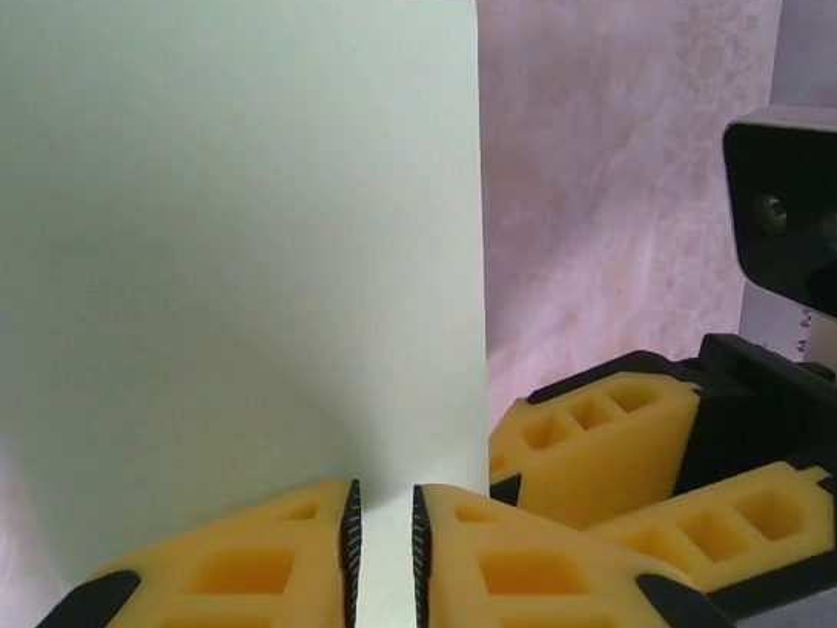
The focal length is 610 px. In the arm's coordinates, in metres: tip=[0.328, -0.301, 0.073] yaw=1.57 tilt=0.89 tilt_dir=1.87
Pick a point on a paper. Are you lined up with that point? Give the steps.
Paper: at (197, 197)
Going straight down, the gripper lands at: (367, 500)
Error right in the picture: about -0.023 m
Error up in the picture: about 0.049 m
Picture right, in the arm's axes = (cos(yaw), sin(yaw)) = (cos(1.57), sin(1.57)) = (0.001, 1.000)
Picture up, in the arm's axes = (-sin(yaw), cos(yaw)) = (-1.000, 0.001)
Move = error right * picture right + error up * picture up = -0.023 * (0.001, 1.000) + 0.049 * (-1.000, 0.001) = (-0.049, -0.023) m
Goal = tip + move = (0.328, -0.301) + (-0.049, -0.023) = (0.279, -0.324) m
Distance to move = sqrt((-0.049)^2 + (-0.023)^2) = 0.054 m
Lined up (within 0.02 m)? 0.054 >= 0.02, so no
